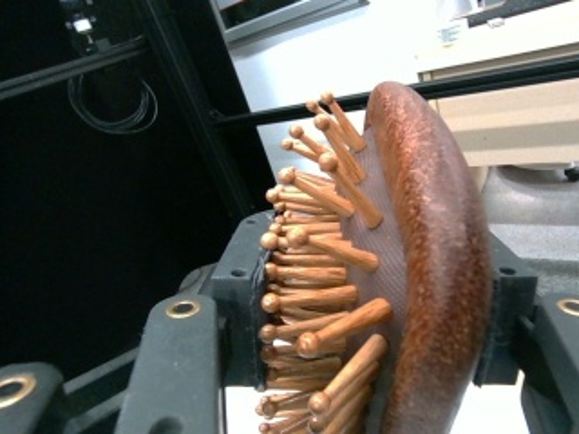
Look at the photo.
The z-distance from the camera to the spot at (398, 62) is 47.2 in.
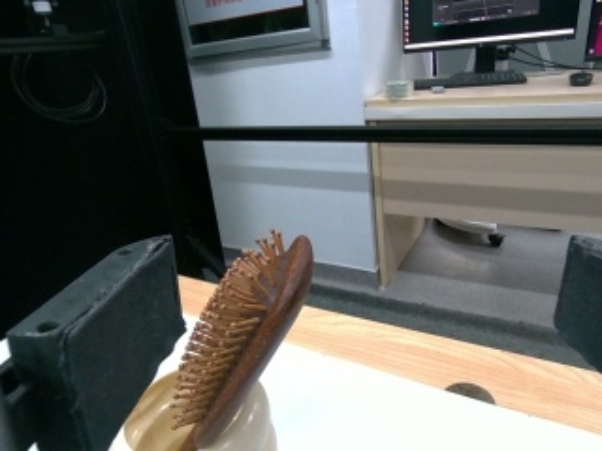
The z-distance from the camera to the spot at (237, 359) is 8.1 in.
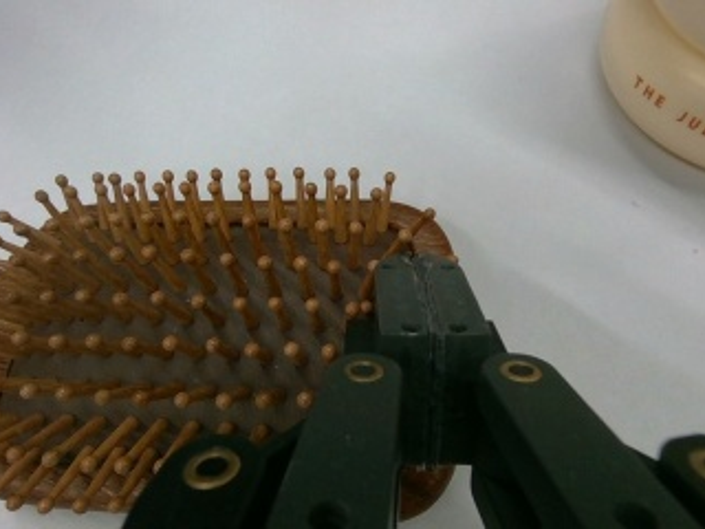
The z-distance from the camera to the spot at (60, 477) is 3.8 in.
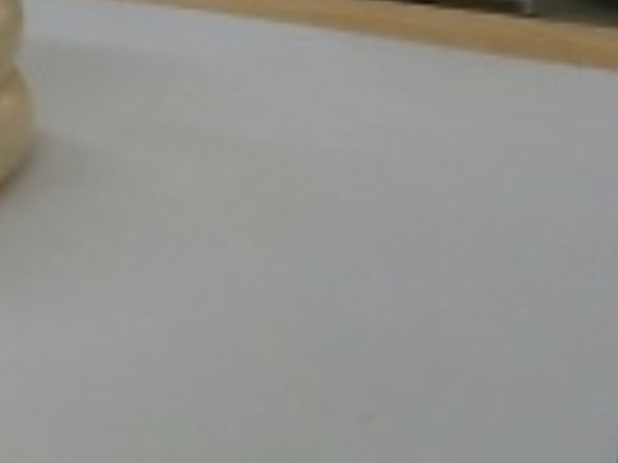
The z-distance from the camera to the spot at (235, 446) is 9.0 in.
